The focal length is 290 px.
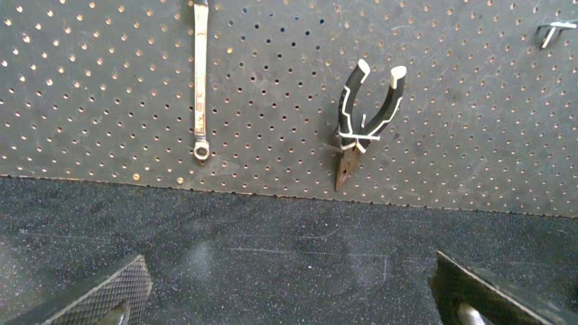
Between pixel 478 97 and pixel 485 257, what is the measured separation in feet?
0.60

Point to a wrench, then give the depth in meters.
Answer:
(200, 76), 0.304 meters

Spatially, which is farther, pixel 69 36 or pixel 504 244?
pixel 504 244

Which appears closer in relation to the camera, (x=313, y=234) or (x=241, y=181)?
(x=313, y=234)

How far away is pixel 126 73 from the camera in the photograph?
0.30m

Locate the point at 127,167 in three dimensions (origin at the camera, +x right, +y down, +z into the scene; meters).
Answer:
(-0.185, 0.005, 0.347)

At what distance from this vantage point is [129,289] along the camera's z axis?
3.52 inches

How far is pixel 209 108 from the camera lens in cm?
32.3

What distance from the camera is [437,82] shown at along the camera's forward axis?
32.5 centimetres

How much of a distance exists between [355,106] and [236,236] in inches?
7.66

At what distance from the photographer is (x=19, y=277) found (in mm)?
238

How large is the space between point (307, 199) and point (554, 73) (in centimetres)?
31.3

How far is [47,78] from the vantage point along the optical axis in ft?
0.98

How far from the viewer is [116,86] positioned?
307 millimetres

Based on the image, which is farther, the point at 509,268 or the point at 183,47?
the point at 509,268

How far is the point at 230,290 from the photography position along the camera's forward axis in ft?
0.83

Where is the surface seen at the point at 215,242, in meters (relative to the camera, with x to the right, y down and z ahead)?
(-0.069, 0.080, 0.298)

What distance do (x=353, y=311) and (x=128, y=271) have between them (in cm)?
21.9
